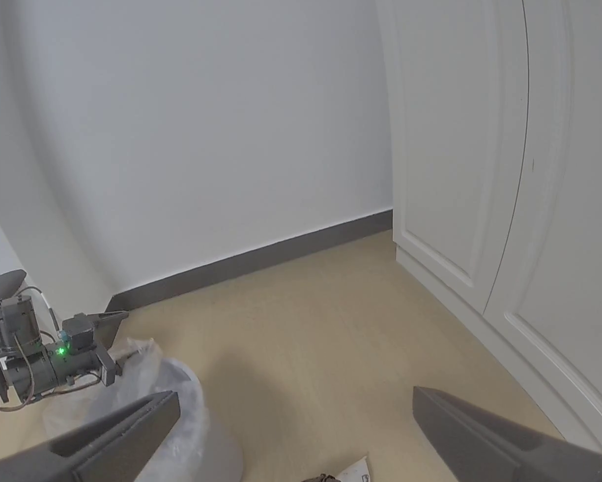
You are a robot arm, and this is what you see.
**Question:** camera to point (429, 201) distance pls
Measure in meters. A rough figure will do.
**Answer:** 0.60 meters

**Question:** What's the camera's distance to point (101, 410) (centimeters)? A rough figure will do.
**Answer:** 29 centimeters

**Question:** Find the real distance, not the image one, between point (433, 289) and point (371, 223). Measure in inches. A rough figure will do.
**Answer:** 16 inches

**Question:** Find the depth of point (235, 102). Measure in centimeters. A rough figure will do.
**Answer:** 71 centimeters

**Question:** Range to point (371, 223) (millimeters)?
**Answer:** 1033 millimeters

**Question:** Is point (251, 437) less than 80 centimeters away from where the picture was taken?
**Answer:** yes

